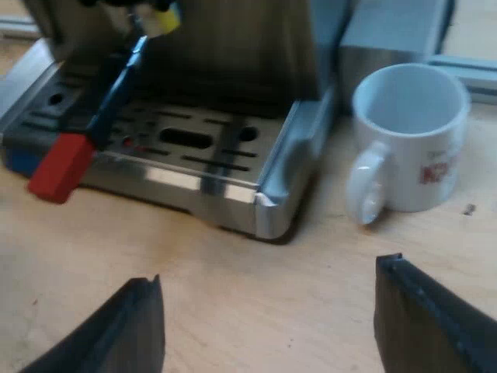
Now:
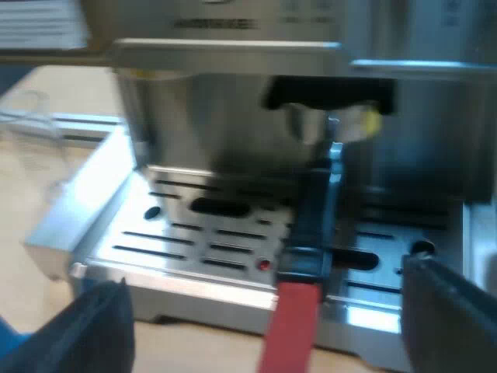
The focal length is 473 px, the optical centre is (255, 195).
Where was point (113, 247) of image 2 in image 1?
[21, 124]
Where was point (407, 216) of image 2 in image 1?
[248, 107]
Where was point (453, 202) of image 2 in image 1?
[287, 97]
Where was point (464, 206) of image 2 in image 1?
[295, 101]
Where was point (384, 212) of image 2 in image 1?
[232, 104]
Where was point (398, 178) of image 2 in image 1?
[248, 75]
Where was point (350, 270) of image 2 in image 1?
[188, 148]
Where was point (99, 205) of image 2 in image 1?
[21, 92]
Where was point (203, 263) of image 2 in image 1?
hidden
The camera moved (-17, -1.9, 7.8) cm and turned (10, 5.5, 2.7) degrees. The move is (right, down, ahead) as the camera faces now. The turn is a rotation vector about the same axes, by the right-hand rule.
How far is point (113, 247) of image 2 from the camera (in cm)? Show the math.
Match in image 1: (21, 124)
Lens distortion: small
With the camera's turn undone = (21, 124) rotated by (-10, -5.5, -2.7) degrees = (-37, 218)
Parallax in x = -37 - 113 = -150 px
Pixels from centre = -37 - 255 = -292 px
Depth = (focal length * move right - pixels from centre * move ahead) / parallax = (473 * (-17) - (-292) * 7.8) / (-150) = (-8041 - (-2277.6)) / (-150) = -5763.4 / (-150) = 38.4 cm
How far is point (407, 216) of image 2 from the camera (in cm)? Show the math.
Match in image 1: (248, 107)
Lens distortion: small
With the camera's turn undone = (248, 107) rotated by (-10, -5.5, -2.7) degrees = (201, 192)
Parallax in x = 201 - 407 = -206 px
Pixels from centre = 201 - 255 = -54 px
Depth = (focal length * move right - pixels from centre * move ahead) / parallax = (473 * (-17) - (-54) * 7.8) / (-206) = (-8041 - (-421.2)) / (-206) = -7619.8 / (-206) = 37.0 cm
